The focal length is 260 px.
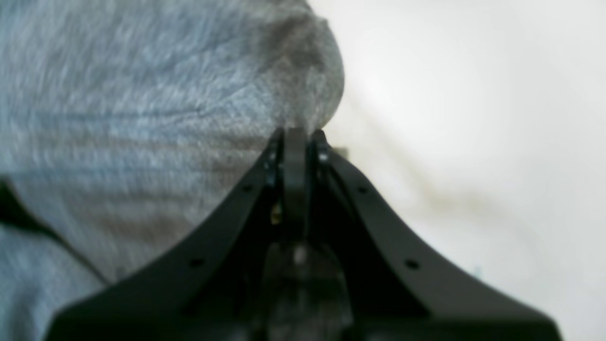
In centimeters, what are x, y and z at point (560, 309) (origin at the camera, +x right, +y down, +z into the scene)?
(13.7, 7.3, 13.5)

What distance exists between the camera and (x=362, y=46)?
106mm

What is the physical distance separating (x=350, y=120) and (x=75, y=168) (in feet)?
0.46

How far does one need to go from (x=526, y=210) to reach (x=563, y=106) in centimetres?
4.9

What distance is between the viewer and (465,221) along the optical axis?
0.404 feet

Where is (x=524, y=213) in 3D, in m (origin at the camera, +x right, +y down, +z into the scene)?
(0.105, 0.020, 0.123)

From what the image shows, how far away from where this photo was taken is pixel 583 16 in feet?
0.34

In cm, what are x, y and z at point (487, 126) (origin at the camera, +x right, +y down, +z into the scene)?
(8.1, -1.9, 11.4)

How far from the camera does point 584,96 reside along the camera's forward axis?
4.41 inches

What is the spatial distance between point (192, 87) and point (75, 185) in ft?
0.26

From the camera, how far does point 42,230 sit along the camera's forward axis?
137 mm

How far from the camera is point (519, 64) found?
10.8 centimetres

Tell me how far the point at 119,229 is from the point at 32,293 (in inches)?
2.45

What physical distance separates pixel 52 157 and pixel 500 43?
0.21m

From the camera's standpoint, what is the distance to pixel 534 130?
0.376 feet

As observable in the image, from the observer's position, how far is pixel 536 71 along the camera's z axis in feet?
0.36

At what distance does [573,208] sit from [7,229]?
290 millimetres

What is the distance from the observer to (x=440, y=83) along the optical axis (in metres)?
0.11
